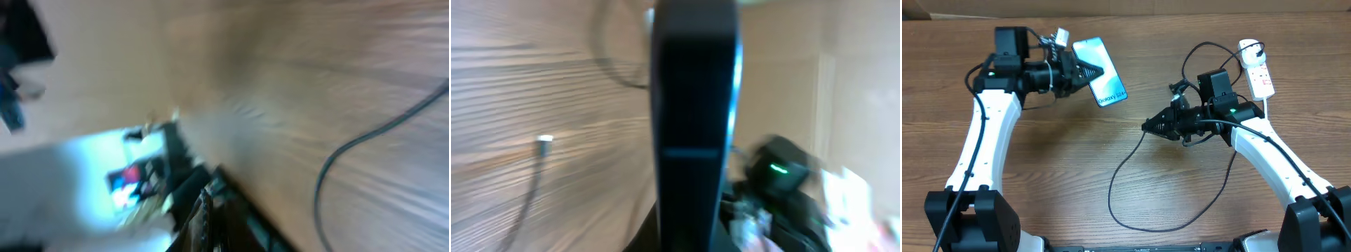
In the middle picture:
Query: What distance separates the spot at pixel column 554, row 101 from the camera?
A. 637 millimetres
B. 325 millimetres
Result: B
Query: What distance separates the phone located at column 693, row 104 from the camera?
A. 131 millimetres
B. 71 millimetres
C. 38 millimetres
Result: C
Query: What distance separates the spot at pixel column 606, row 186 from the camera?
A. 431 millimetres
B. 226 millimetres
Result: A
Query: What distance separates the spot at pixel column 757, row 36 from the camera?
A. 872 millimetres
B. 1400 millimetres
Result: A
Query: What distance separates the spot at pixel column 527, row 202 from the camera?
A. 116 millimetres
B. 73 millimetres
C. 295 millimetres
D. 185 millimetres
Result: C
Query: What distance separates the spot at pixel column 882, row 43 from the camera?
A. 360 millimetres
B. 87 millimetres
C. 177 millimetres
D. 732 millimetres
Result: D
